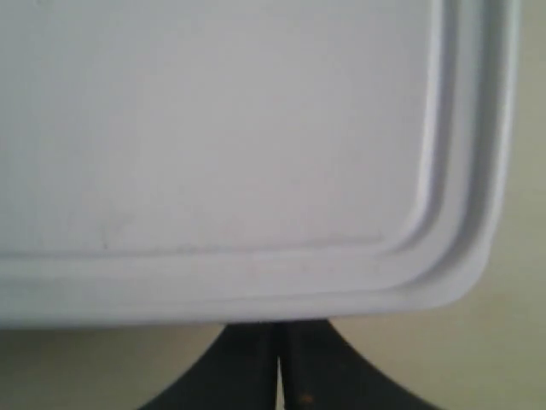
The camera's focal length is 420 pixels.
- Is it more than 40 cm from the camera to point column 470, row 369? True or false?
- False
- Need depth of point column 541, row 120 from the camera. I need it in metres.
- It's 0.157 m away.
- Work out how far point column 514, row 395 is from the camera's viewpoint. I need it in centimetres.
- Roughly 16.6 cm from the viewpoint.
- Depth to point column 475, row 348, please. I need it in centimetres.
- Approximately 16.5 cm.
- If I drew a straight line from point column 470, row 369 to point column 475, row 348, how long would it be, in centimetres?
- My estimate is 0.8 cm.
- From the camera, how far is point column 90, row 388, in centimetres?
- About 17.2 cm from the camera.
